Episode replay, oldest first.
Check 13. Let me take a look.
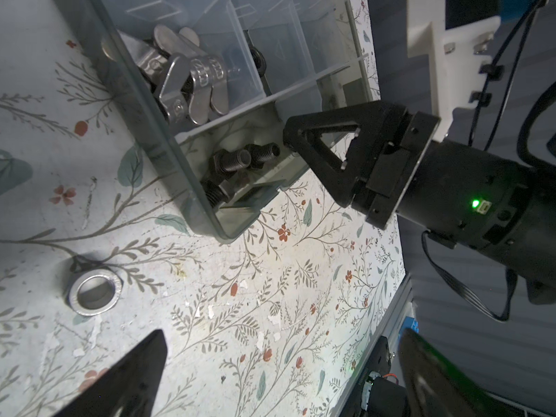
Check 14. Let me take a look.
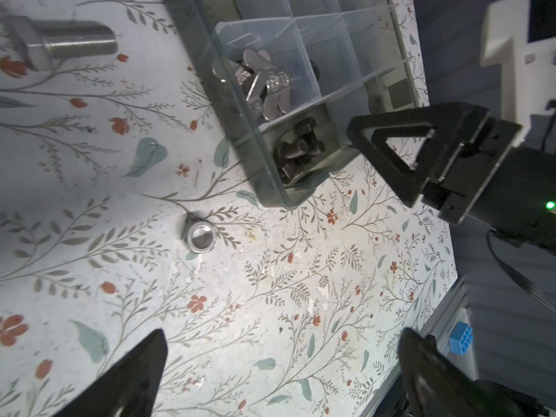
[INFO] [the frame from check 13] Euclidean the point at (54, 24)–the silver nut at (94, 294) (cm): 14.1
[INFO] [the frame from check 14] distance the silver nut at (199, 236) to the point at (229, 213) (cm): 3.7
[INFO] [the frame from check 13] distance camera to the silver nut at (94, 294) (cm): 13.2
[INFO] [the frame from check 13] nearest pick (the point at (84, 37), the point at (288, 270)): point at (84, 37)
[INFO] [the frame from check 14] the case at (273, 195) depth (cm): 20.0
